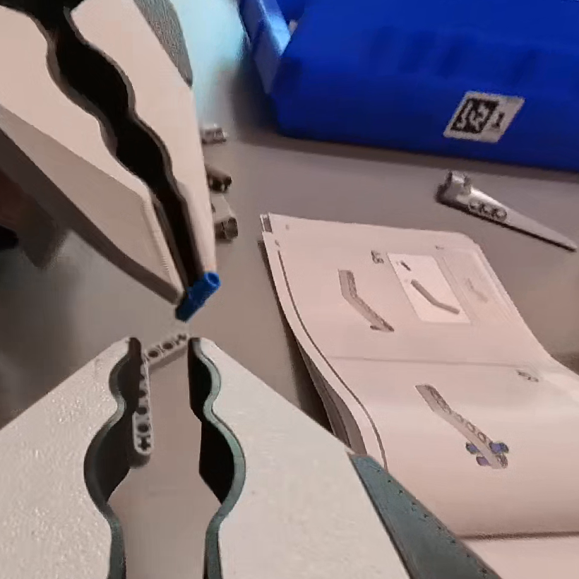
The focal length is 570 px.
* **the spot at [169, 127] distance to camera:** 16.2 centimeters
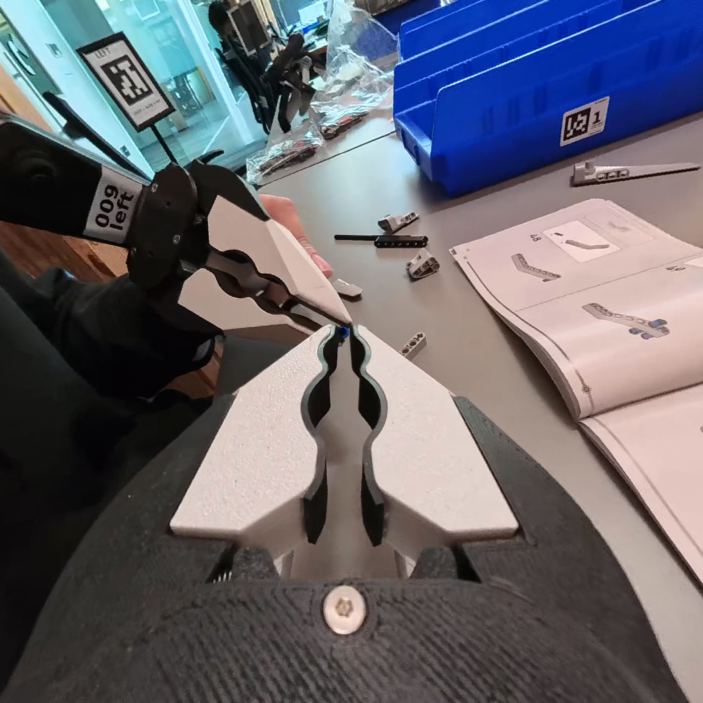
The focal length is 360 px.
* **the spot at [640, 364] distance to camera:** 17.2 centimeters
